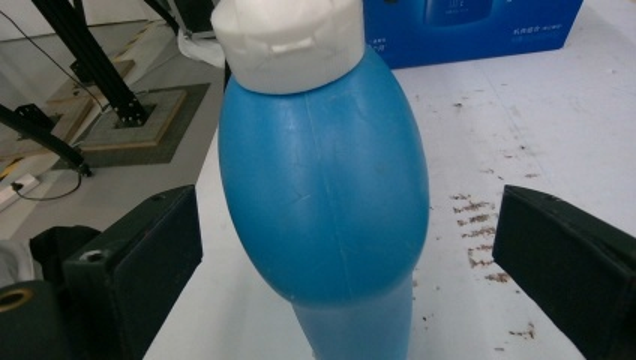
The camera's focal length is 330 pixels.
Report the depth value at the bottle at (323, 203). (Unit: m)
0.066 m
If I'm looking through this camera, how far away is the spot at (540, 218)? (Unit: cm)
7.8 cm
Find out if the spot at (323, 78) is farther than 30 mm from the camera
yes
